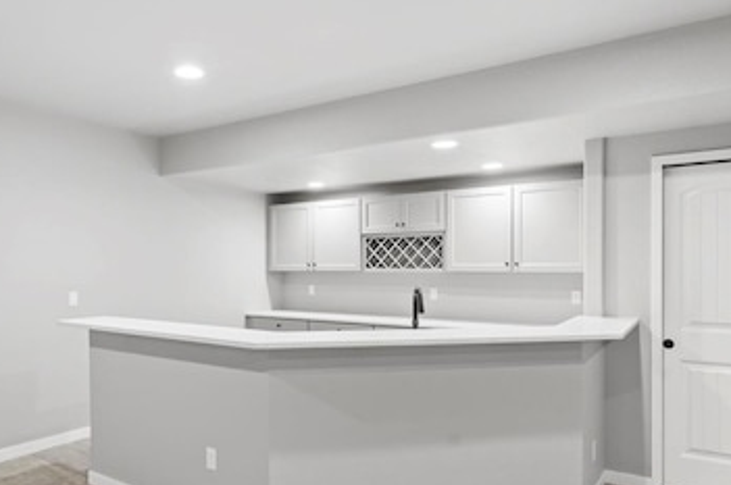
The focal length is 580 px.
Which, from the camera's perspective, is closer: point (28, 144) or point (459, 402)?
point (459, 402)

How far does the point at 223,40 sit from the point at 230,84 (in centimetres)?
71

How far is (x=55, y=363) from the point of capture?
4.30 metres

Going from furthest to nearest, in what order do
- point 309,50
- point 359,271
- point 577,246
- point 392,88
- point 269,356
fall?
point 359,271, point 577,246, point 392,88, point 309,50, point 269,356

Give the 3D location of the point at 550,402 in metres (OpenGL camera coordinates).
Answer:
(0.95, -0.84, -3.09)

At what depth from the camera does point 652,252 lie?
12.5ft

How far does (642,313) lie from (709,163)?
0.98 m

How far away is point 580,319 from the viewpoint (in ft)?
12.4

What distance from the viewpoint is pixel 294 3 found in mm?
2683

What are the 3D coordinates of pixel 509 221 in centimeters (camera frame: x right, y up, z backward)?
(121, 17, -516)

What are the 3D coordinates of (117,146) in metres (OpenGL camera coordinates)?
(-2.12, 0.81, -4.84)

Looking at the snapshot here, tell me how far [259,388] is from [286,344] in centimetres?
32

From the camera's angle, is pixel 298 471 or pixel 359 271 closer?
pixel 298 471

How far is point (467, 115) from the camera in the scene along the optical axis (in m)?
3.64

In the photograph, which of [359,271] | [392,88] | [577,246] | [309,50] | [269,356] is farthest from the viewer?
[359,271]

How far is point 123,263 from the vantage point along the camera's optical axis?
4.85 metres

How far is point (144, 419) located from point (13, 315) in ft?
5.22

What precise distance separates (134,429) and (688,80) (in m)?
3.49

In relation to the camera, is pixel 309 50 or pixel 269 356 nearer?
pixel 269 356

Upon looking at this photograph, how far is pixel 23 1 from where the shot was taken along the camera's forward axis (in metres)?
2.56

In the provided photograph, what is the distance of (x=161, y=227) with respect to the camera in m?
5.23

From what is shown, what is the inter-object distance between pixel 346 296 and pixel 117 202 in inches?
102

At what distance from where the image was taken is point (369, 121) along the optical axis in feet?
13.2
